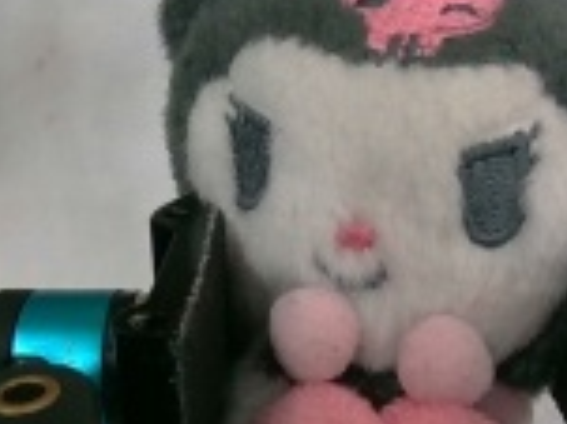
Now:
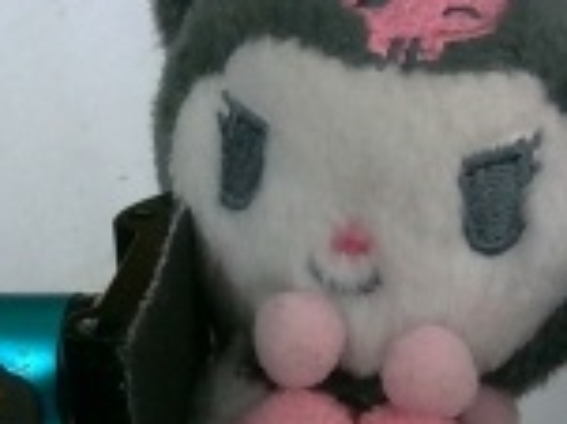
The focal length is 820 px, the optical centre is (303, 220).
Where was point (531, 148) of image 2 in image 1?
moved
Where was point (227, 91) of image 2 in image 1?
moved
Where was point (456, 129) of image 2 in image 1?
moved
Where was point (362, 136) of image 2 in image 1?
moved
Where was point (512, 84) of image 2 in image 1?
moved
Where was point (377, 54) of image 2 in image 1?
moved
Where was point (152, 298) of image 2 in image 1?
on the gripper
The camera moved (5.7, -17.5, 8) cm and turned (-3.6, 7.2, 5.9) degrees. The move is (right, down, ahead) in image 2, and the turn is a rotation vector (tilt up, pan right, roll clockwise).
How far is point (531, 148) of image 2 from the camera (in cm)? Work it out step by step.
In image 1: it moved, so can't triangulate
Estimated depth ≈ 7.9 cm
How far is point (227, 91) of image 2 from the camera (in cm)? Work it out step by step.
In image 1: it moved, so can't triangulate
Estimated depth ≈ 8.5 cm
